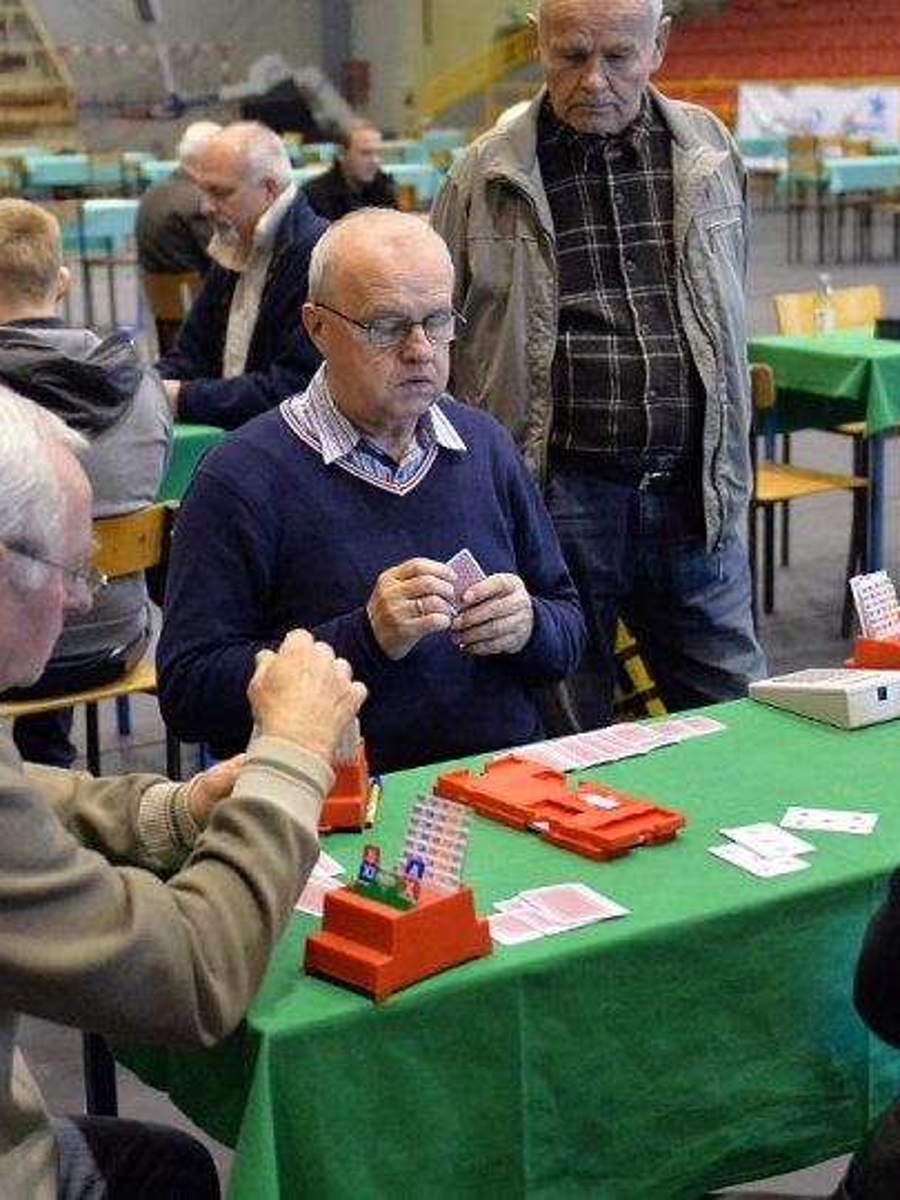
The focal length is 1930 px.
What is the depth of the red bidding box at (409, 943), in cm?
168.2
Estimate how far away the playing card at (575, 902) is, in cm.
183.5
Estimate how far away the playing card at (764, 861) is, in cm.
193.1
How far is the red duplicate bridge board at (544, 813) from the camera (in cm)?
204.5
